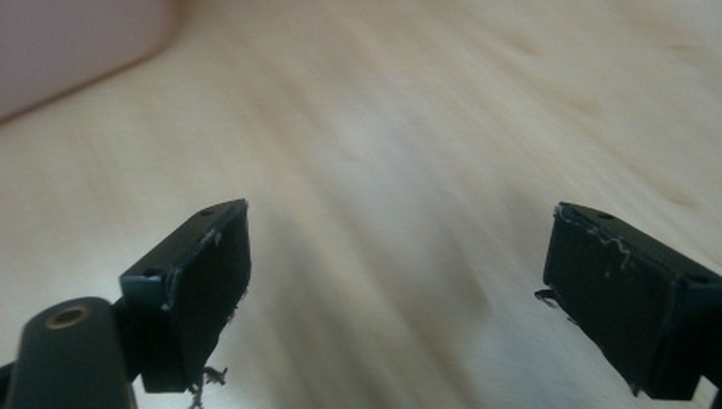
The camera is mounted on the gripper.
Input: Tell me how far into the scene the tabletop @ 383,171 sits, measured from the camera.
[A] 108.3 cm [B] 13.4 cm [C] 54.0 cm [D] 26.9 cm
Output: B
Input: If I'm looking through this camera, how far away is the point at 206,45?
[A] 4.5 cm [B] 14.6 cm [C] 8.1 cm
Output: B
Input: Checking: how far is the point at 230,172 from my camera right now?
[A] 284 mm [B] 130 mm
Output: B
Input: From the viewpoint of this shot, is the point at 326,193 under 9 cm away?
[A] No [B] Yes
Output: A
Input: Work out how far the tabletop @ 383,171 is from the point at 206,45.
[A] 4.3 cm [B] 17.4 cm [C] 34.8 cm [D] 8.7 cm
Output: D
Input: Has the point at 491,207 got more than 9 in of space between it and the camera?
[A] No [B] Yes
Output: A
